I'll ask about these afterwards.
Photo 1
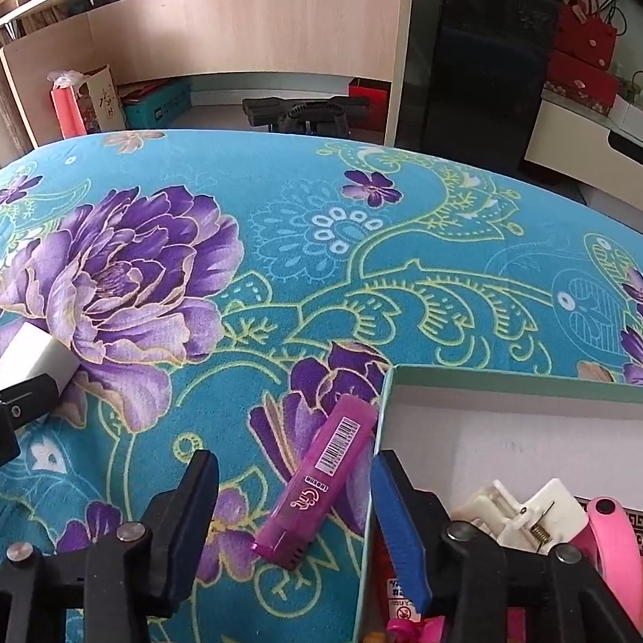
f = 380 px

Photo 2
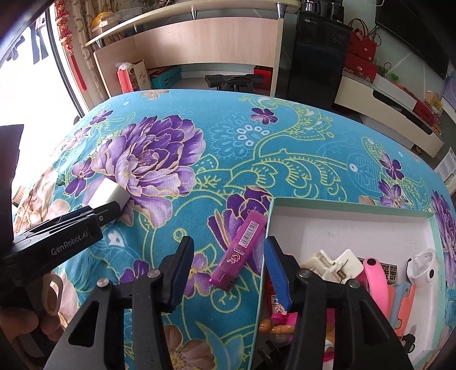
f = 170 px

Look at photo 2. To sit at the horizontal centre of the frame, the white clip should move left.
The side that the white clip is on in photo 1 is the right.
